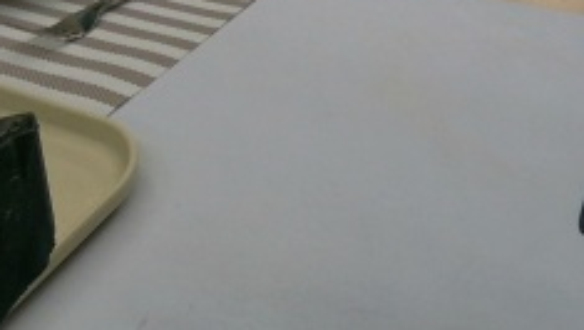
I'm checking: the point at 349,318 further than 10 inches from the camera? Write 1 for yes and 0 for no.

0

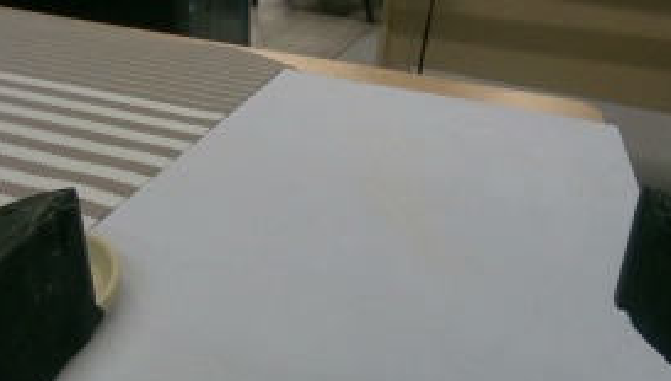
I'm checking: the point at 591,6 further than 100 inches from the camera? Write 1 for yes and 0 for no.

0

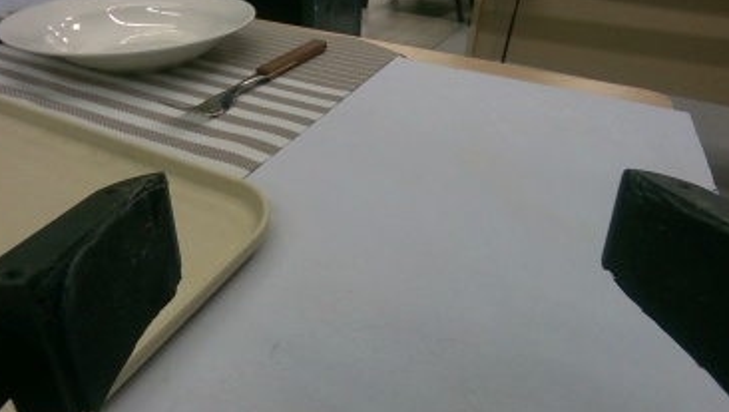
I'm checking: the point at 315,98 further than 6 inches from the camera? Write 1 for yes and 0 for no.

1

